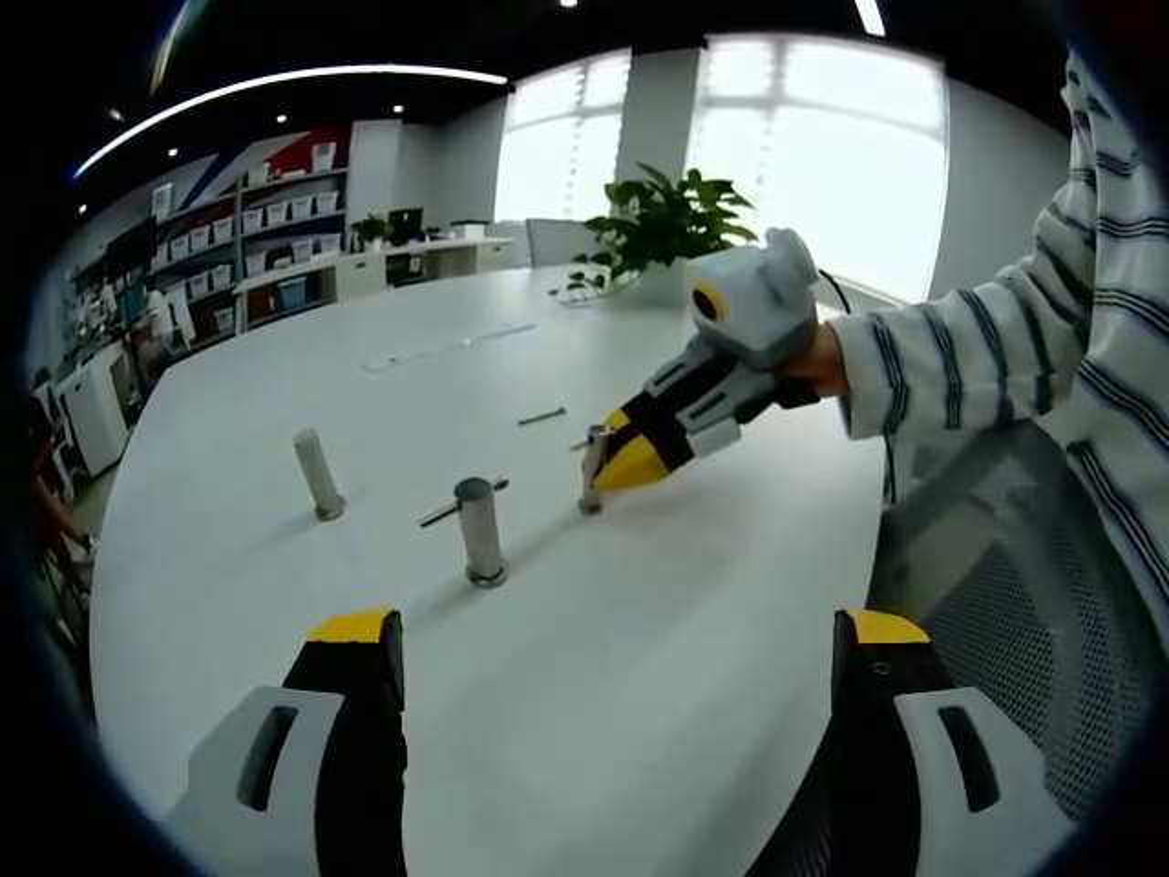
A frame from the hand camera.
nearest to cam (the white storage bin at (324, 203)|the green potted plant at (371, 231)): green potted plant
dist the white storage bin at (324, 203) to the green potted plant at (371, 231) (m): 2.113
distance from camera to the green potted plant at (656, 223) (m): 0.803
